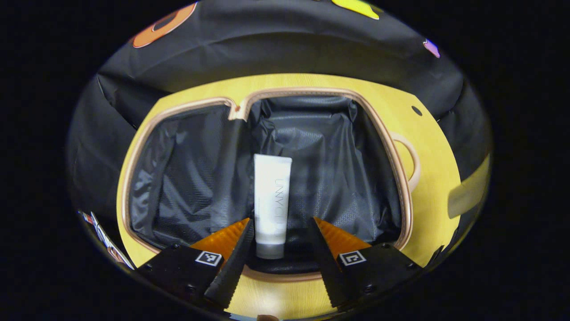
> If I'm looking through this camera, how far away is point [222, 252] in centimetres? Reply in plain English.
Somewhere near 7.1 cm.
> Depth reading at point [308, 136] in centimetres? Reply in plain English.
Roughly 22.9 cm from the viewpoint.
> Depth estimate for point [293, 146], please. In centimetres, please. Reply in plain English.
Somewhere near 22.3 cm.
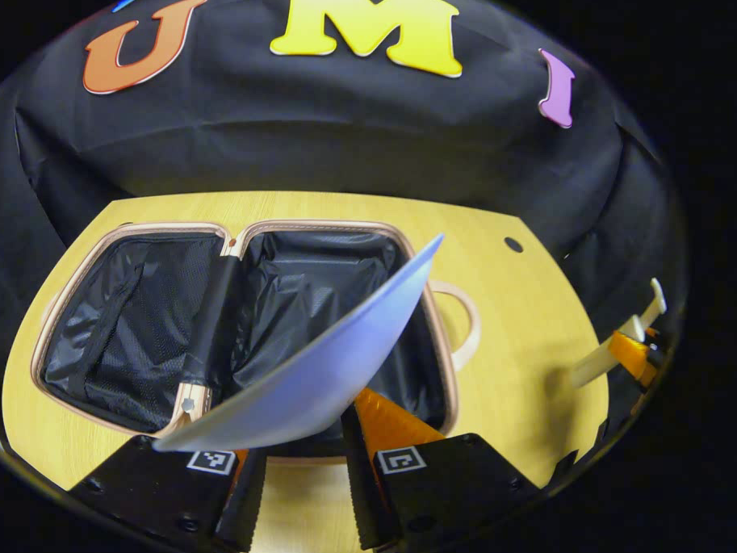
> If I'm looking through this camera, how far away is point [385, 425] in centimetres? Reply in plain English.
Somewhere near 9.1 cm.
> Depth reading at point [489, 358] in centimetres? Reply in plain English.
Roughly 30.7 cm from the viewpoint.
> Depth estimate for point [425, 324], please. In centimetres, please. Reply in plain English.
Somewhere near 25.5 cm.
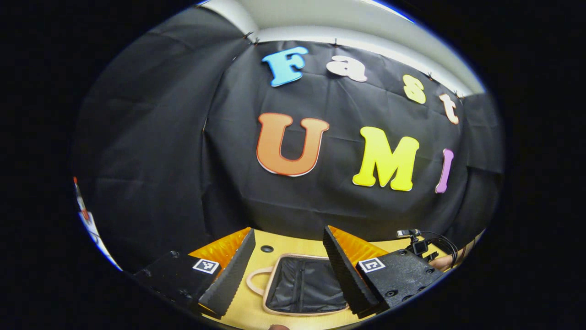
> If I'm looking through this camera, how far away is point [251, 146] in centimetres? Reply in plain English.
Somewhere near 60.1 cm.
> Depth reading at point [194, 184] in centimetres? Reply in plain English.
Roughly 53.8 cm from the viewpoint.
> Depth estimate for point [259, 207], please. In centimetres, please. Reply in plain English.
Somewhere near 59.4 cm.
